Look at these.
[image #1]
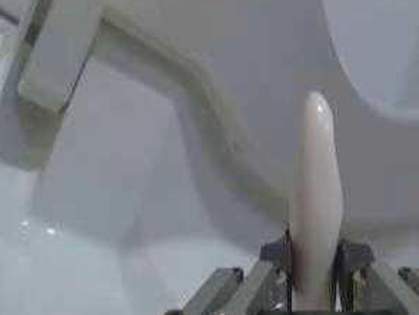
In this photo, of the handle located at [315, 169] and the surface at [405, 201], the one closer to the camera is the handle located at [315, 169].
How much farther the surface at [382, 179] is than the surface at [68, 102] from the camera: 2 inches.
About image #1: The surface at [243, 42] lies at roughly 10 inches from the camera.
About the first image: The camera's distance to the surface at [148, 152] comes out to 10 inches.
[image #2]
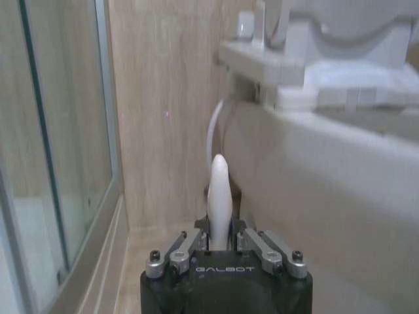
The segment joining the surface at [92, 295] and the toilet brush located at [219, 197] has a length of 19 inches.
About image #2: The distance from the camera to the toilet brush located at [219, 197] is 7 inches.
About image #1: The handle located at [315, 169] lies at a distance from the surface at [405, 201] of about 7 inches.
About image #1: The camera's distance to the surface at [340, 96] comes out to 11 inches.
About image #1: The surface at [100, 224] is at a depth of 10 inches.
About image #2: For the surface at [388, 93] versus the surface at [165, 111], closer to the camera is the surface at [388, 93].
